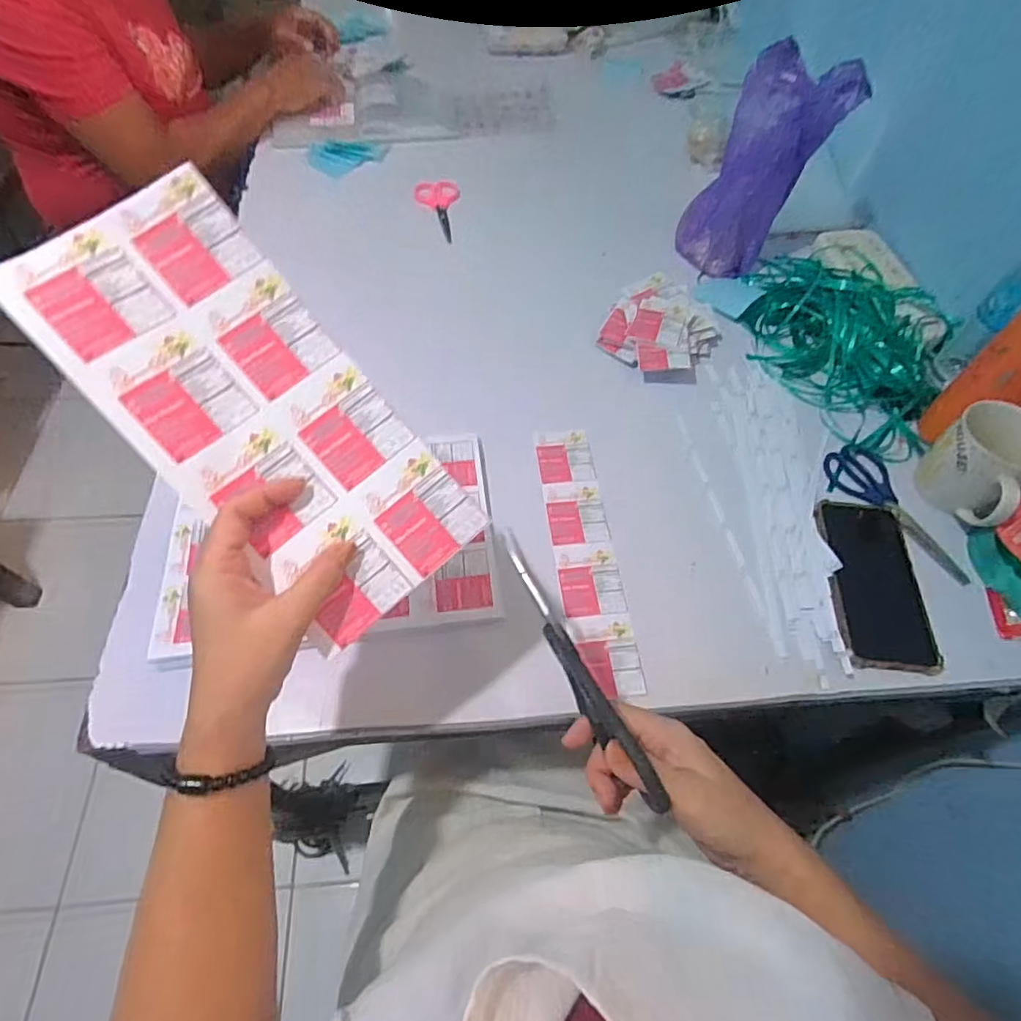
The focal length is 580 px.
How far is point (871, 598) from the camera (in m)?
0.530
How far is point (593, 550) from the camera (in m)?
0.556
